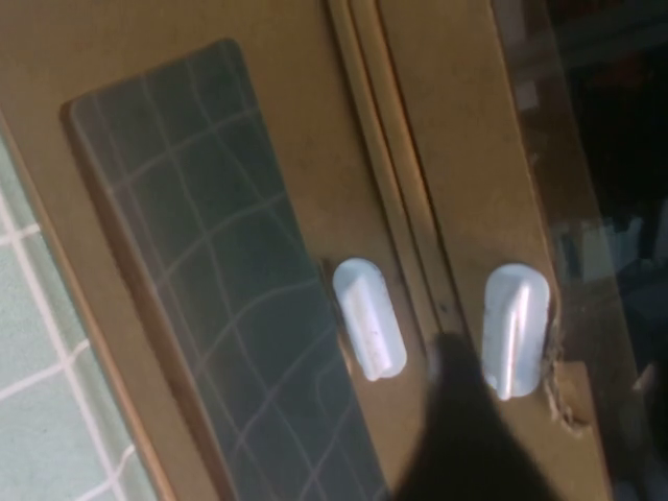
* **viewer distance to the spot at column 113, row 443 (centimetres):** 25.7
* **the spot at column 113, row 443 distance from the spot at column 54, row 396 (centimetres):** 3.4
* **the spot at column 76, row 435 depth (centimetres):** 24.4
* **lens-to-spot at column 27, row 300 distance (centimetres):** 23.5
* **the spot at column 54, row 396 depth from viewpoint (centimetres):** 23.8
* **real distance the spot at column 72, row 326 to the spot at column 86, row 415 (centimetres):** 3.5
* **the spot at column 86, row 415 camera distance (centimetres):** 24.8
